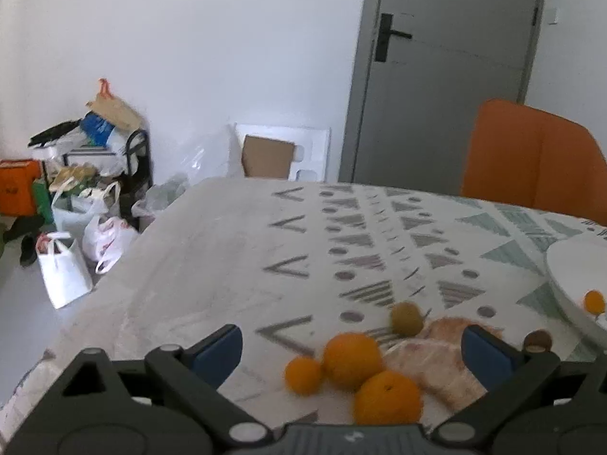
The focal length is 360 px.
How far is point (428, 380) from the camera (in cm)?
22.3
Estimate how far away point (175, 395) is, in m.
0.07
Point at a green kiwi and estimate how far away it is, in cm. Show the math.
Location: (406, 318)
Endpoints: (389, 319), (424, 319)
Apparent span = 424 - 389 = 35 px
True span ≈ 2.7 cm
Distance = focal length * true span / apparent span = 360 * 2.7 / 35 = 27.8 cm
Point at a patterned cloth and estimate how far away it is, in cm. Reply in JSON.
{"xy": [309, 236], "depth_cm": 37.2}
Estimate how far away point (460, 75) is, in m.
1.51
